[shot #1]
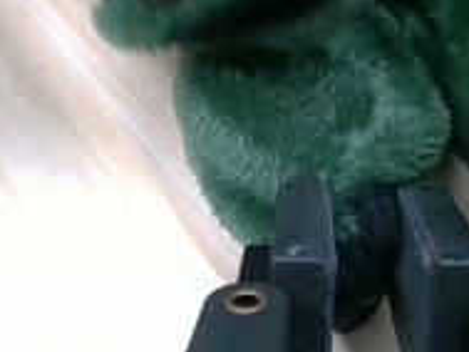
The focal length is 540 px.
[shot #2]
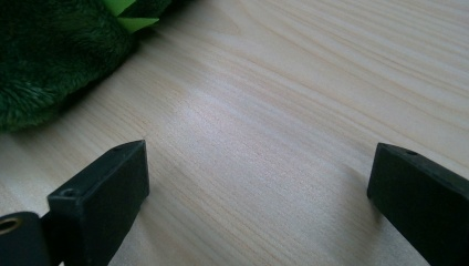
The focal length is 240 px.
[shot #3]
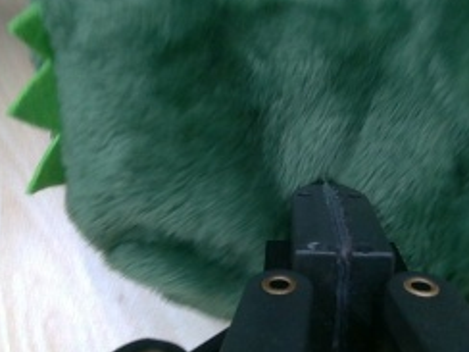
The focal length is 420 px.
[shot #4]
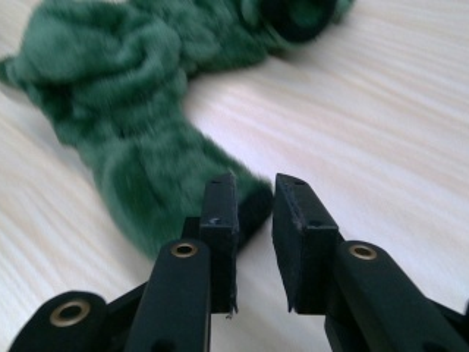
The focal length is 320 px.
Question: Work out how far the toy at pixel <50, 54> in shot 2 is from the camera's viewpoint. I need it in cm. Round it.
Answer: 10 cm.

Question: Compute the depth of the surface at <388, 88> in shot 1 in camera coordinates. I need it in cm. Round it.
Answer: 10 cm.

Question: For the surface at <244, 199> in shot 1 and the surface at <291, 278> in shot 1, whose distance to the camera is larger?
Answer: The surface at <244, 199> in shot 1.

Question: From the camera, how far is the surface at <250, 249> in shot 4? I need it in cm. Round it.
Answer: 14 cm.

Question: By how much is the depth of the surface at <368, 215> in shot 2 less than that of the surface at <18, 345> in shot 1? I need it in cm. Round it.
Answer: 4 cm.

